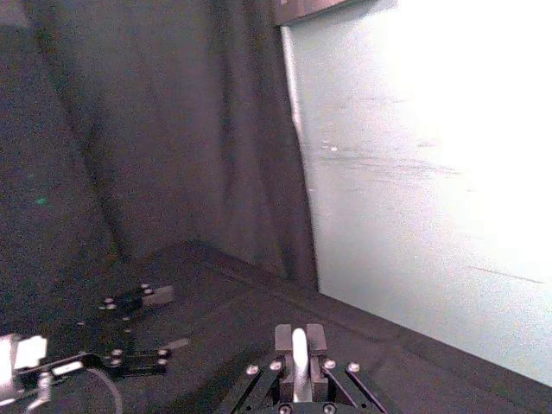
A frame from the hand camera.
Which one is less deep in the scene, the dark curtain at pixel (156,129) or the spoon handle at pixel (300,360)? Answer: The spoon handle
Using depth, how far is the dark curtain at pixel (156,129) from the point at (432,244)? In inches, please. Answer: 25.5 in
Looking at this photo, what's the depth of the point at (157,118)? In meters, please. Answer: 0.750 m
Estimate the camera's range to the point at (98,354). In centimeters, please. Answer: 32.4 cm
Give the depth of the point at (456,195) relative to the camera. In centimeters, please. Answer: 64.7 cm
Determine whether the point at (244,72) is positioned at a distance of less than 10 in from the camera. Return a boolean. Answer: False
